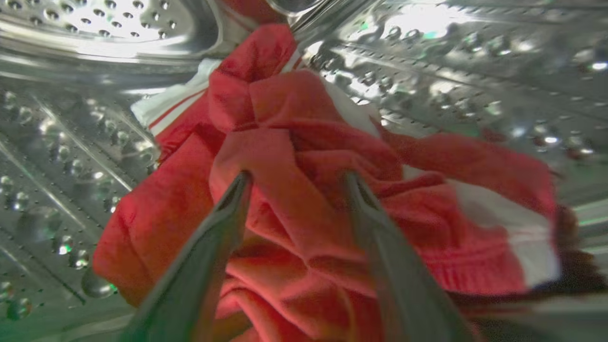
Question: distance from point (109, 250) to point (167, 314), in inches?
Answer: 5.3in.

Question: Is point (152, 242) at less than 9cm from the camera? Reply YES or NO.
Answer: NO.

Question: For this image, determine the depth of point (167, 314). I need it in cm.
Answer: 5.5cm.

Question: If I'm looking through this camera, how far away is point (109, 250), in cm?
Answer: 14.9cm.

